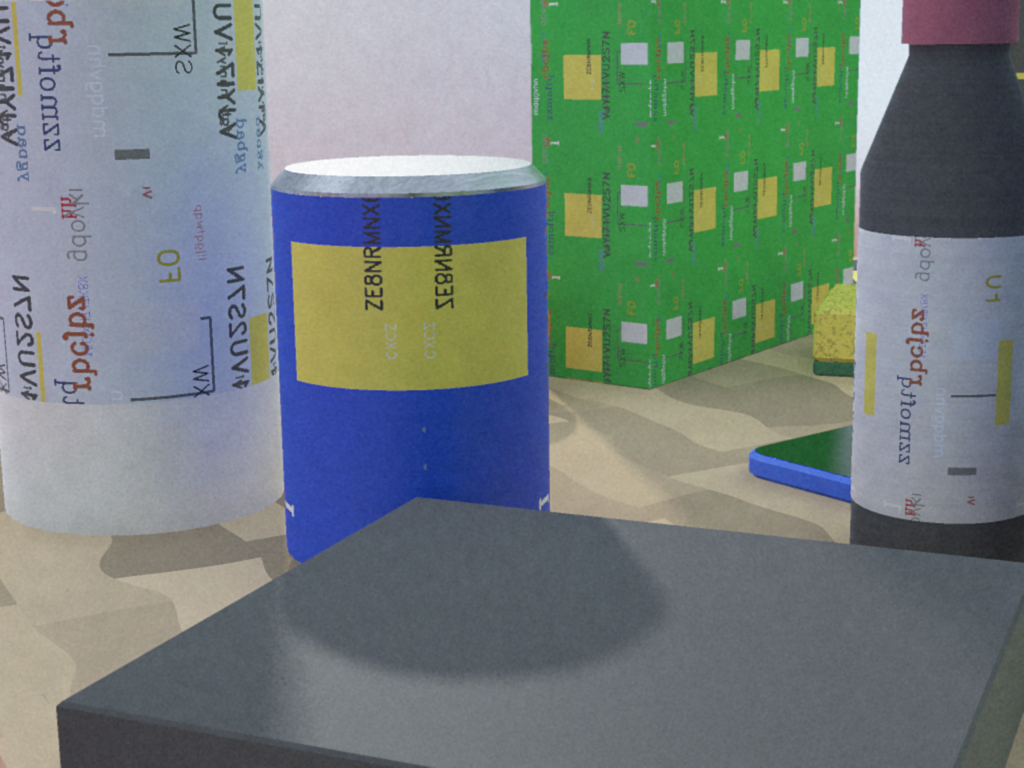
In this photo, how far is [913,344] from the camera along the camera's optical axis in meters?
0.438

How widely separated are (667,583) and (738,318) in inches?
15.40

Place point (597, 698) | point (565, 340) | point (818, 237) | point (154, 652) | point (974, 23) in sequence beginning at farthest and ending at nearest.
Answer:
point (818, 237) → point (565, 340) → point (974, 23) → point (154, 652) → point (597, 698)

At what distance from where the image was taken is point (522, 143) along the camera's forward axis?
466.2cm

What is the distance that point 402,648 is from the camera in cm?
32.1

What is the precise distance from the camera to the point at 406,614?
0.340 metres

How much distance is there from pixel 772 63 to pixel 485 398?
1.171 ft

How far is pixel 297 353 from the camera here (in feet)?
1.432

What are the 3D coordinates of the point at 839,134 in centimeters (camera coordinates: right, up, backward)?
(15.6, 11.9, -79.6)

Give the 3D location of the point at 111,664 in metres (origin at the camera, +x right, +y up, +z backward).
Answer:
(-0.095, -0.066, -0.395)

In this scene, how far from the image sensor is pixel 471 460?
432 mm

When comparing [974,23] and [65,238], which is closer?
[974,23]

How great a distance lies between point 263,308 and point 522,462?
11.4 cm

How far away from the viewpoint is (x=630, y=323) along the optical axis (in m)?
0.681

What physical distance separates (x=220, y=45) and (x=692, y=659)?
10.05 inches

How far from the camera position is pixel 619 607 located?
0.342 m

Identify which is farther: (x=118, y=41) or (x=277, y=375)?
(x=277, y=375)
